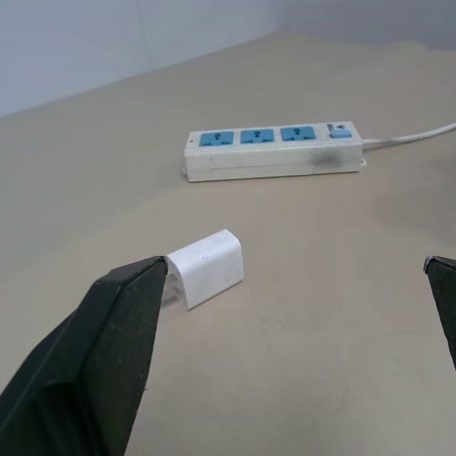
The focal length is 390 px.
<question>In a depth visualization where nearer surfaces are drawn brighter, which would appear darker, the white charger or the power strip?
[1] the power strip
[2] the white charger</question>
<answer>[1] the power strip</answer>
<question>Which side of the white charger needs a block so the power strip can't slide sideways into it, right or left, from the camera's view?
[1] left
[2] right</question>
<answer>[2] right</answer>
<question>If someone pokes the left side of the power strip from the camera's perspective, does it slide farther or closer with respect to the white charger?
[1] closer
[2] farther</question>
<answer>[2] farther</answer>
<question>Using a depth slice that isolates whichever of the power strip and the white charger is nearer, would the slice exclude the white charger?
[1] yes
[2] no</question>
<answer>[2] no</answer>
